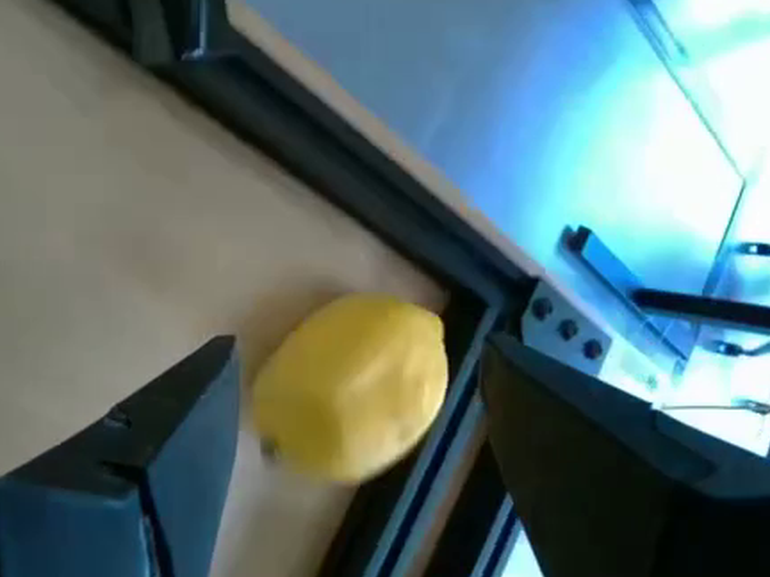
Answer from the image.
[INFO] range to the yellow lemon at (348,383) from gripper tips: 66 mm
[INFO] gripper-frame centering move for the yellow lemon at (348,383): right 3 mm, then down 39 mm
